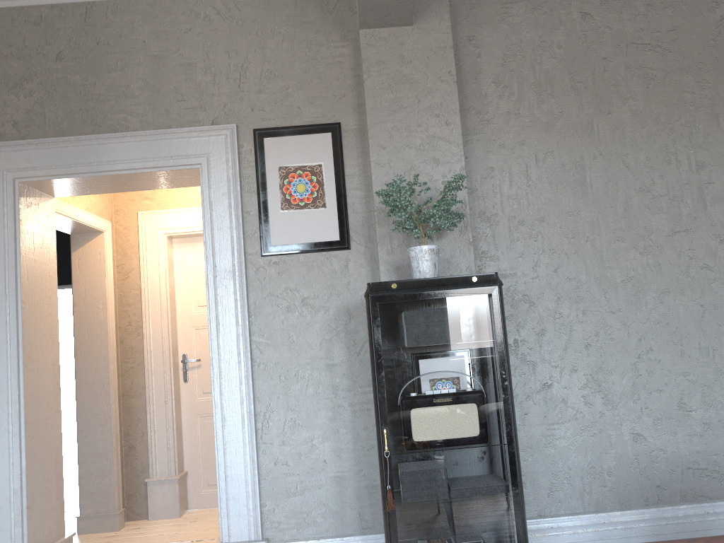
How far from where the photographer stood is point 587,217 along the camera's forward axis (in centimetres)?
327

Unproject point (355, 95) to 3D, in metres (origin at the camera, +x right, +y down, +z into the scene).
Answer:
(-0.17, -0.93, 3.31)

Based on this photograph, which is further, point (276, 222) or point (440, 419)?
point (276, 222)

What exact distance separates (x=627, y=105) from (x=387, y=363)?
1952mm

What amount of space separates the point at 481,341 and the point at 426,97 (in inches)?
50.7

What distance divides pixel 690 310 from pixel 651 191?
643 mm

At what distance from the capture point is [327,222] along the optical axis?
3.23m

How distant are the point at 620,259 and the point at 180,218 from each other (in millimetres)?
3409

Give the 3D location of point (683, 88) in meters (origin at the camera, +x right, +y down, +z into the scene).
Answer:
(1.57, -0.98, 3.35)

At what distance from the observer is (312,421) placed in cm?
313

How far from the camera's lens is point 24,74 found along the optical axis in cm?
329

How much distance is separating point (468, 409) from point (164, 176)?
2.04 meters

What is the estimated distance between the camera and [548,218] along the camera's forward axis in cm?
326

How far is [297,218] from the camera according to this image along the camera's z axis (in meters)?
3.23

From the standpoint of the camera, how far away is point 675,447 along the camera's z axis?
3151 millimetres

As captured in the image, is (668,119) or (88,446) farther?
(88,446)

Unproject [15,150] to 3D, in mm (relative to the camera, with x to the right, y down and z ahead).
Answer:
(-1928, -625, 3229)

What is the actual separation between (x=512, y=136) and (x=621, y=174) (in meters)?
0.61

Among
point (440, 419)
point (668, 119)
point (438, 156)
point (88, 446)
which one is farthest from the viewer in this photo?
point (88, 446)

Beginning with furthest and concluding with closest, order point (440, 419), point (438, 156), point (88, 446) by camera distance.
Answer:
point (88, 446) → point (438, 156) → point (440, 419)

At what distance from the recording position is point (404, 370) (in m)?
2.55

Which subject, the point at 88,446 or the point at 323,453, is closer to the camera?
the point at 323,453

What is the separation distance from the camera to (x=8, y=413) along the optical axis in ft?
10.1
